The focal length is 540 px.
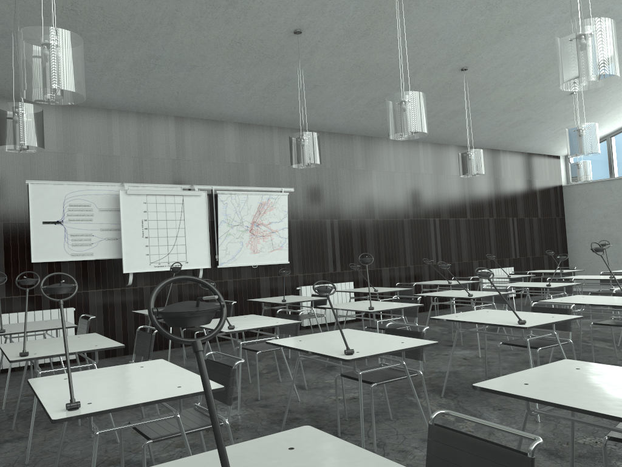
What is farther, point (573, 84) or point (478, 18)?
point (478, 18)

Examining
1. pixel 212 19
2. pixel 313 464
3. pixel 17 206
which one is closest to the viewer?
pixel 313 464

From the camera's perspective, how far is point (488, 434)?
3.50m

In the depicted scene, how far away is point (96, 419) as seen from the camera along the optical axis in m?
4.27

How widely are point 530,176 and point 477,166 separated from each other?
16.9ft

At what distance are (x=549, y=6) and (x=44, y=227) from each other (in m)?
7.02

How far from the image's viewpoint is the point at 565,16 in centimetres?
736

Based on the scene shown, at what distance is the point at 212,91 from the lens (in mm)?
7273

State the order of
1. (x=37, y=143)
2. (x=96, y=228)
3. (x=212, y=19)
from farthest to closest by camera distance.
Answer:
(x=96, y=228) → (x=212, y=19) → (x=37, y=143)

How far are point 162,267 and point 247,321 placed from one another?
284 cm

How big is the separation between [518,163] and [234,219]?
724 centimetres

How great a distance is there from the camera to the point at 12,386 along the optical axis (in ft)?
18.3

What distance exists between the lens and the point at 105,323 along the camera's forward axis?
22.7ft

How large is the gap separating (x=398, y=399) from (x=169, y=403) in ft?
6.39

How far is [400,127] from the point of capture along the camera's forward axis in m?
4.78

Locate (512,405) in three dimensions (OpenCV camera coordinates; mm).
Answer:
(1532, 1302, 4087)

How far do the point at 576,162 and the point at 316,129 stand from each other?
4646mm

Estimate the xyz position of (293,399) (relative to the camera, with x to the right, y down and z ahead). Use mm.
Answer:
(-147, 1404, 4568)

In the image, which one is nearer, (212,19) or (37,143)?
(37,143)

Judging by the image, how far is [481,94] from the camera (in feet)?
29.6

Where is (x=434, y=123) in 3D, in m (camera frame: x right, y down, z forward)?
(2.22, -1.98, 9.73)

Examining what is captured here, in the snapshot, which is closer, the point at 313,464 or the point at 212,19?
the point at 313,464

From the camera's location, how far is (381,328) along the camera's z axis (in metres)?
5.60
